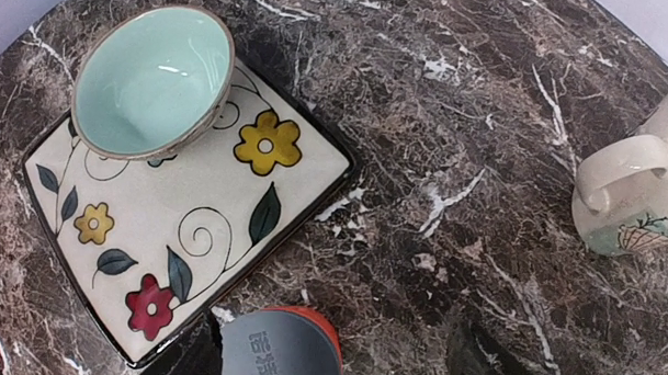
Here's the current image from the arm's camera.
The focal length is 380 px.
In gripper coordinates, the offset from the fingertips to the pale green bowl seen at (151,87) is 5in to the left, 1in up and 7in forward.
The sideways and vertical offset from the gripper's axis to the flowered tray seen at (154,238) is 5in to the left and 3in down.
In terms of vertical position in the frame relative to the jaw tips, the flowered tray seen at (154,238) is further up.
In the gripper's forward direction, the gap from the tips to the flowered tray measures 5in.
